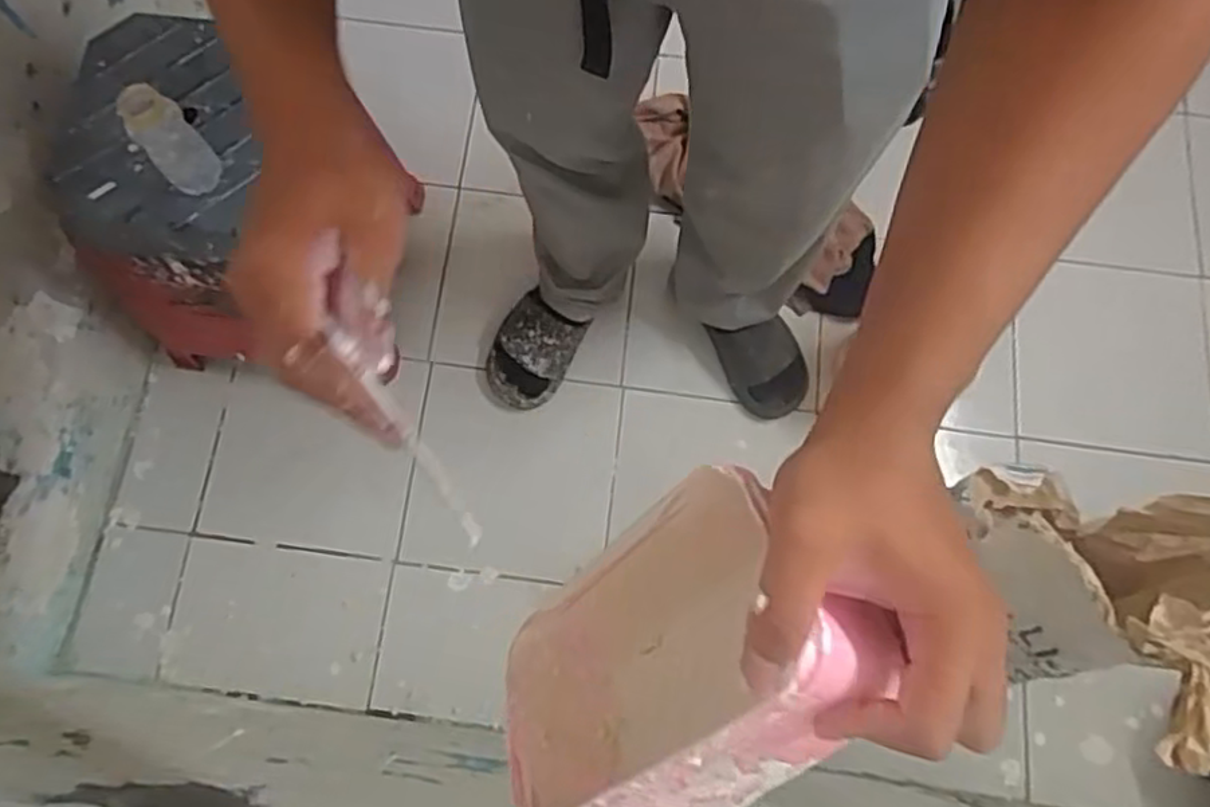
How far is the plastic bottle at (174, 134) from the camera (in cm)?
83.1
